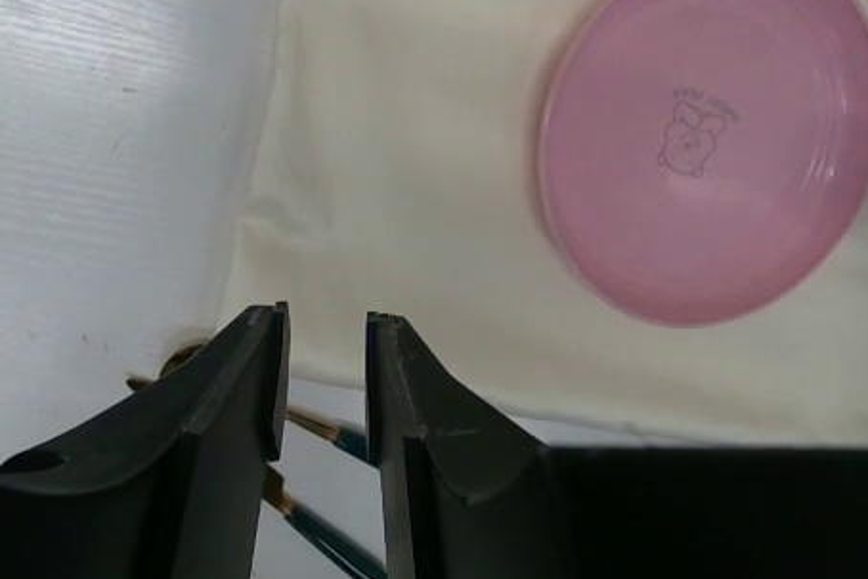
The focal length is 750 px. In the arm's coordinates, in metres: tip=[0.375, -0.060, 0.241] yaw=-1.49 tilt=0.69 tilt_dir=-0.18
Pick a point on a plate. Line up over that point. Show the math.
Plate: at (716, 113)
Going straight down, the gripper lands at: (243, 178)
Error right in the picture ≈ 0.252 m
Error up in the picture ≈ 0.033 m
Picture right, in the arm's axes = (cos(yaw), sin(yaw)) = (cos(-1.49), sin(-1.49)) = (0.081, -0.997)
Picture up, in the arm's axes = (-sin(yaw), cos(yaw)) = (0.997, 0.081)
Move = error right · picture right + error up · picture up = 0.252 · (0.081, -0.997) + 0.033 · (0.997, 0.081) = (0.053, -0.249) m
Goal = tip + move = (0.375, -0.060) + (0.053, -0.249) = (0.428, -0.309) m
Distance to move = √(0.053² + (-0.249)²) = 0.255 m
Lined up to begin with (within 0.02 m)? 0.255 ≥ 0.02, so no
